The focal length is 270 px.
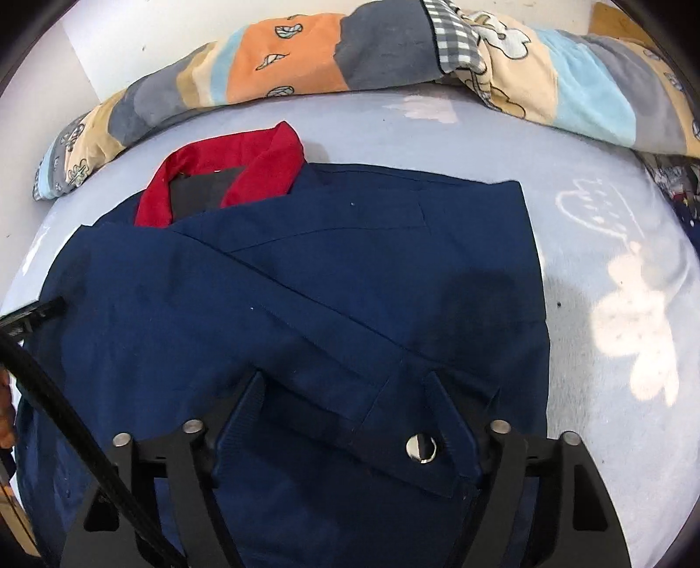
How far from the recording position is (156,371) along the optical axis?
0.392 ft

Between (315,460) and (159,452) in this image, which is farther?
(315,460)

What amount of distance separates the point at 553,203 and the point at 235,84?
16.54 inches

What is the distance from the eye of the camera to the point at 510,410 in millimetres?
98

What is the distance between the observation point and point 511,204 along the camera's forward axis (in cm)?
14.2

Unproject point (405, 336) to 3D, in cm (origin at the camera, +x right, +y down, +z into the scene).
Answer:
(2.7, 1.7, 12.0)

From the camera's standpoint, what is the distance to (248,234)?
5.88 inches

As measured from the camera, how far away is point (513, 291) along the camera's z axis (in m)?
0.120

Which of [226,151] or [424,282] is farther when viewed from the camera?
[226,151]

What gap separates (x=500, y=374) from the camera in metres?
0.105

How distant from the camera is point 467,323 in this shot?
0.386 feet

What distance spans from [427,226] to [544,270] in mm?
80

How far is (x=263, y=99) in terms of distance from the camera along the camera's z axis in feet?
1.025

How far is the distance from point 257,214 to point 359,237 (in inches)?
2.62

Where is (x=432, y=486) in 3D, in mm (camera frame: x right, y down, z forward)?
(37, 80, 91)

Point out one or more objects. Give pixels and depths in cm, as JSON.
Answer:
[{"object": "jacket", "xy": [306, 284], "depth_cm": 13.5}, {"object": "metal snap button", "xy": [421, 447], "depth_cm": 10.0}]

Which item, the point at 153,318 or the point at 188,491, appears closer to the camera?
the point at 188,491

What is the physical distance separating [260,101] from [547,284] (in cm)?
42.7
